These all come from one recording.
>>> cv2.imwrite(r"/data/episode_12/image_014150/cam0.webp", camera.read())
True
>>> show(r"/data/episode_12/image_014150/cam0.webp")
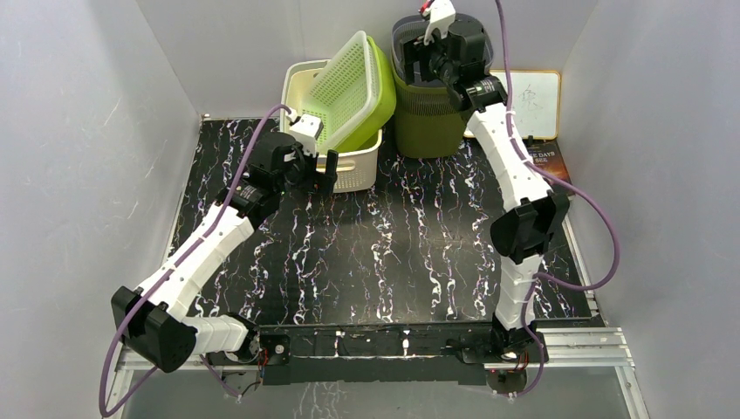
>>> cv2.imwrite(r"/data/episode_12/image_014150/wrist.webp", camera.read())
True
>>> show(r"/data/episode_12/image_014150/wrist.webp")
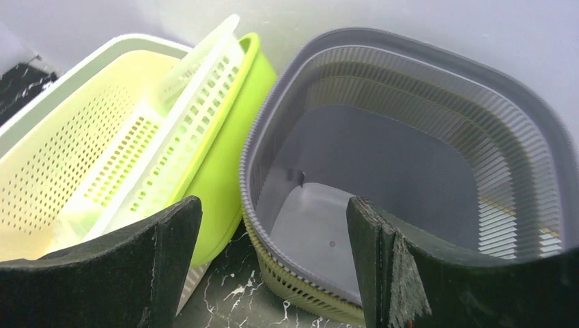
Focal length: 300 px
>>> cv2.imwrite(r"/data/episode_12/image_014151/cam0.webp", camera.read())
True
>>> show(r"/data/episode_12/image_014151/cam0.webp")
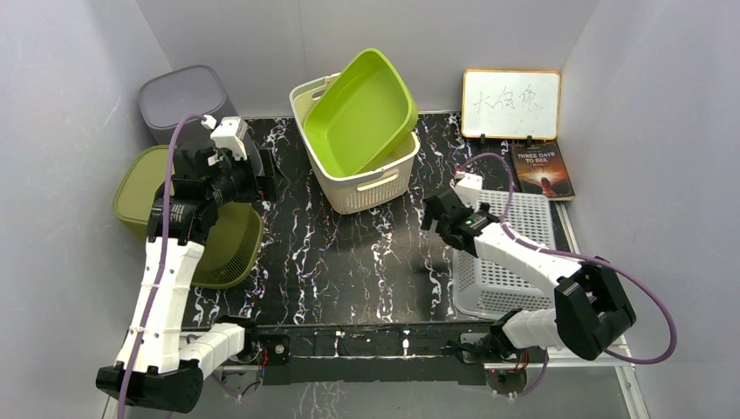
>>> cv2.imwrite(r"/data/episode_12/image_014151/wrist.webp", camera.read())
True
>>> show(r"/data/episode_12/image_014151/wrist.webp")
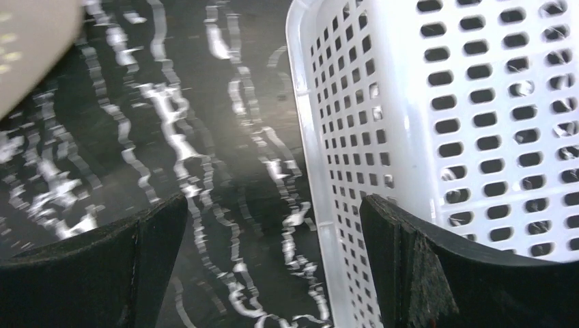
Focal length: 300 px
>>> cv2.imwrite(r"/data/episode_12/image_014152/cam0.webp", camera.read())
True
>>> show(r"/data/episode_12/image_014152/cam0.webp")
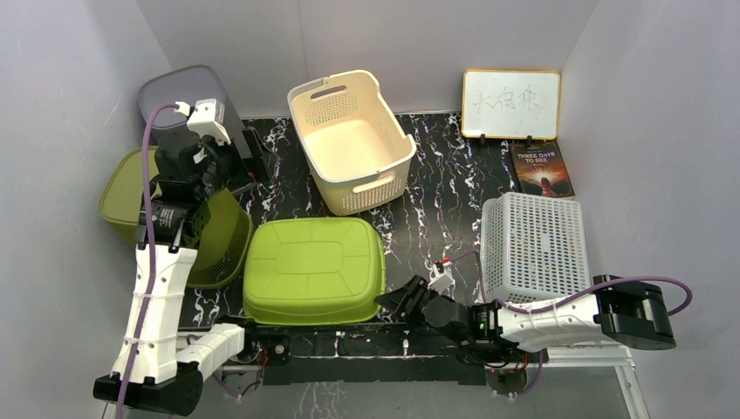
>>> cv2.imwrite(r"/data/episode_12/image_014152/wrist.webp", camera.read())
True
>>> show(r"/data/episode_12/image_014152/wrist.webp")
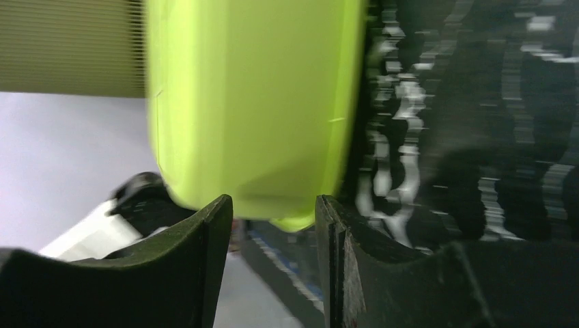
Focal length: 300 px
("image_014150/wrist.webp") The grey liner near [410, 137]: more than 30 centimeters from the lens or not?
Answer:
yes
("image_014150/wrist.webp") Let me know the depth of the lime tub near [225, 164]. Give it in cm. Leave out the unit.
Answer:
25.7
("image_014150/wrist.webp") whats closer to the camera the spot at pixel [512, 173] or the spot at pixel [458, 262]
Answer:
spot at pixel [458, 262]
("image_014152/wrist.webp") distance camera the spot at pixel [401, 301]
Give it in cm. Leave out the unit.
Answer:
5.2
